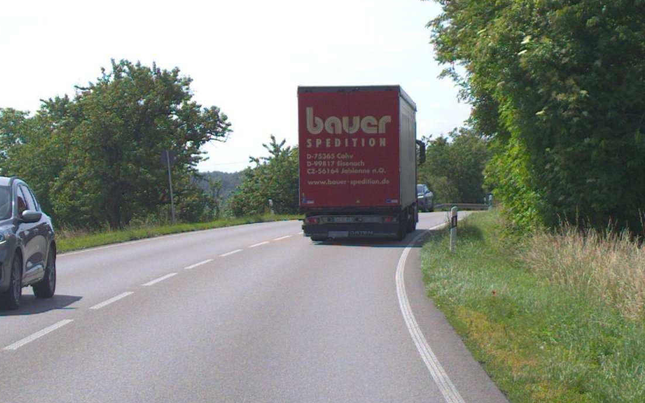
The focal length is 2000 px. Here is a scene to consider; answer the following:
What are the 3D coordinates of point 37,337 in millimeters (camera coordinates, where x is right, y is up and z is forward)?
(-2741, -1301, 19125)

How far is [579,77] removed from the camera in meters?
34.6

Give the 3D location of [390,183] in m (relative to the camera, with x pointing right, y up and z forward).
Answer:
(1.65, 0.44, 49.04)

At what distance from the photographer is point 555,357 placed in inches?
693

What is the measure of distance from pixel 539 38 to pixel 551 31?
35 cm

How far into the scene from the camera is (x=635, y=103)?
3488 centimetres

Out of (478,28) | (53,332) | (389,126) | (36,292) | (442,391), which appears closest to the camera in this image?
(442,391)

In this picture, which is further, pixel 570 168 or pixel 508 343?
pixel 570 168

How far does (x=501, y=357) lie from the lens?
687 inches

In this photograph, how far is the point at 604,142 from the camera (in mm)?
34185

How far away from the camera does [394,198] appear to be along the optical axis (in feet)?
161

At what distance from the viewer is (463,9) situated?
43.5 meters

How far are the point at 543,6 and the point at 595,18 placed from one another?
1.42 metres

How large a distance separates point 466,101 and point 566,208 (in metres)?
14.1

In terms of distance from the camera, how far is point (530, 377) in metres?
15.3

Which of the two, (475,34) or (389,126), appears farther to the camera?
(389,126)

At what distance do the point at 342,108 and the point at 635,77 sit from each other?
585 inches

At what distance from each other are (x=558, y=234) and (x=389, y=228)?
16.2 m

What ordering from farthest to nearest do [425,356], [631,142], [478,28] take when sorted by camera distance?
1. [478,28]
2. [631,142]
3. [425,356]

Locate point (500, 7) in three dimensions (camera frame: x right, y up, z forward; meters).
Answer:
(3.41, 3.69, 38.45)

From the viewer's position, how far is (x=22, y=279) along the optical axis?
976 inches

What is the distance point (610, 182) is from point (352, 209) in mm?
18803

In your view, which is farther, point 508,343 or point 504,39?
point 504,39
